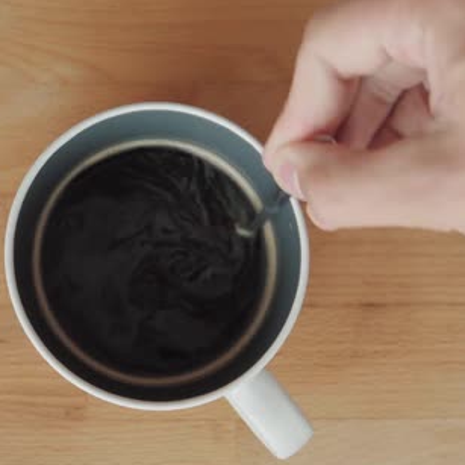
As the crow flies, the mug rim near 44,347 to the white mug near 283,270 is 8.2 cm.
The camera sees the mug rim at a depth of 36.1 cm.
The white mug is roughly 9.1 cm across.
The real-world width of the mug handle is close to 1.5 cm.
